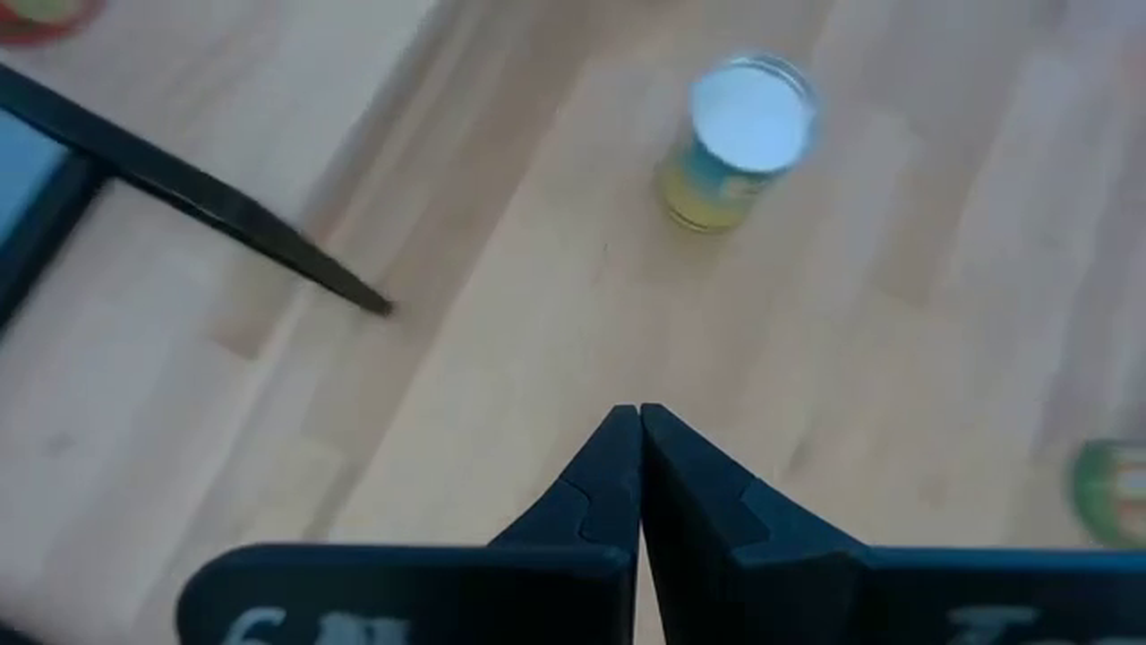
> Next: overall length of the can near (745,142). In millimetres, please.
106
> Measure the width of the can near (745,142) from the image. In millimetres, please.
60
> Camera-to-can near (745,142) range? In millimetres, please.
300
